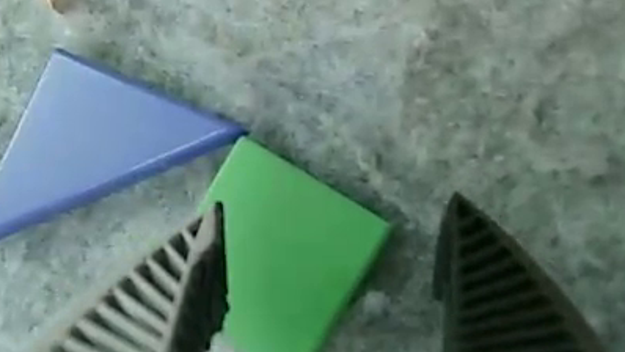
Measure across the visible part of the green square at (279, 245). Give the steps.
Physical size ≈ 3.4 cm
Edges: (225, 336), (318, 181)
Apparent size = √((318 - 225)² + (336 - 181)²) = 181 px
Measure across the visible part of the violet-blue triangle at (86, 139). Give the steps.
Physical size ≈ 3.3 cm
Edges: (51, 56), (109, 194)
Apparent size = √((109 - 51)² + (194 - 56)²) = 150 px
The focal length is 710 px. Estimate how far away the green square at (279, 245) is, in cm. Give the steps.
Depth = focal length × physical size / apparent size = 710 × 3.4 / 181 = 13.3 cm
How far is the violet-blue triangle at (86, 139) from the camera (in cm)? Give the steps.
Depth = focal length × physical size / apparent size = 710 × 3.3 / 150 = 15.6 cm
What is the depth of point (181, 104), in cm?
14.4
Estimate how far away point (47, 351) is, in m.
0.093
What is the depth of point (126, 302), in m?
0.101
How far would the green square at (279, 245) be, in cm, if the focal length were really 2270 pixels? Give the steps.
Depth = focal length × physical size / apparent size = 2270 × 3.4 / 181 = 42.6 cm
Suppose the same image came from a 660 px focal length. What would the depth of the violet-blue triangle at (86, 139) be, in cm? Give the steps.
Depth = focal length × physical size / apparent size = 660 × 3.3 / 150 = 14.5 cm
